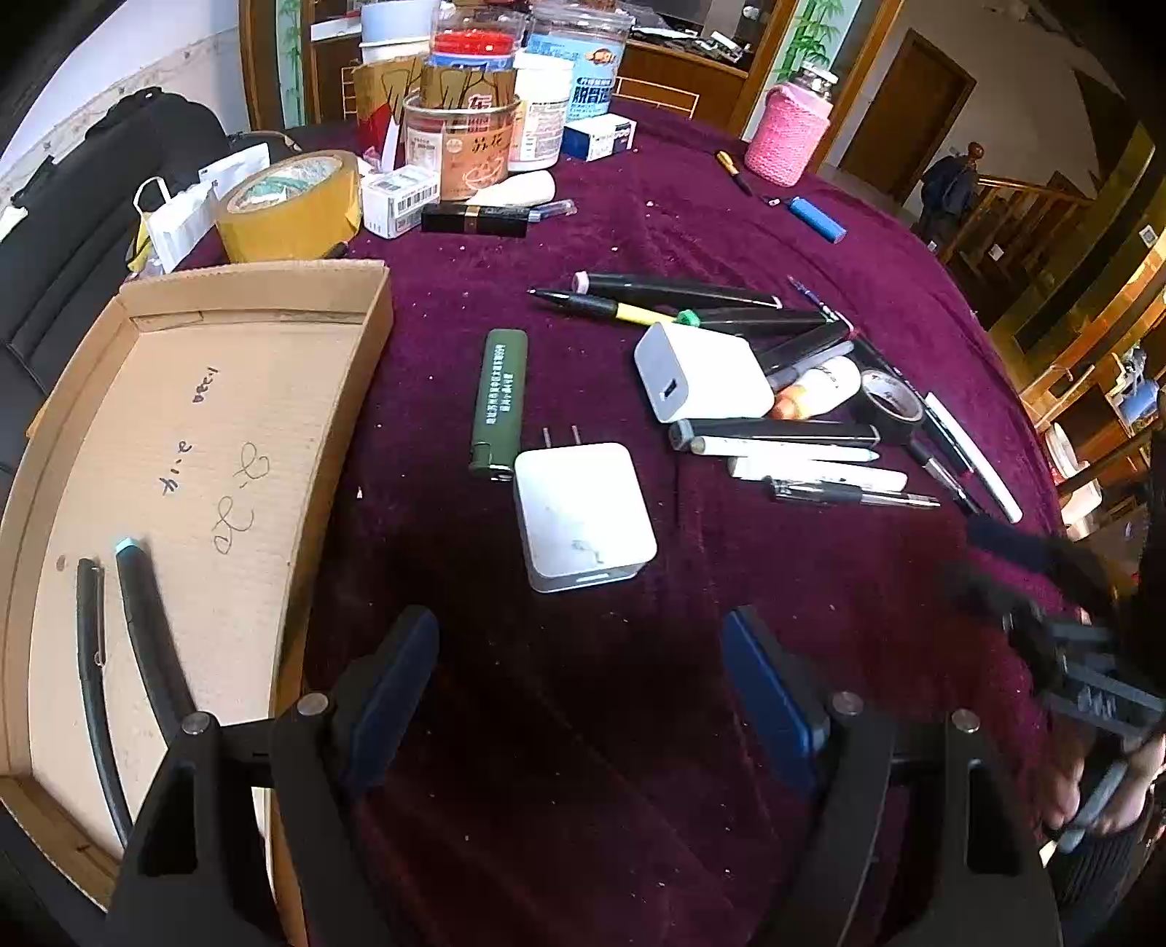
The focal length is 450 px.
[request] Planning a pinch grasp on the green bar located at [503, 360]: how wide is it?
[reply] about 2.0 cm
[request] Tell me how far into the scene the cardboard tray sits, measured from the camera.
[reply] about 17.1 cm
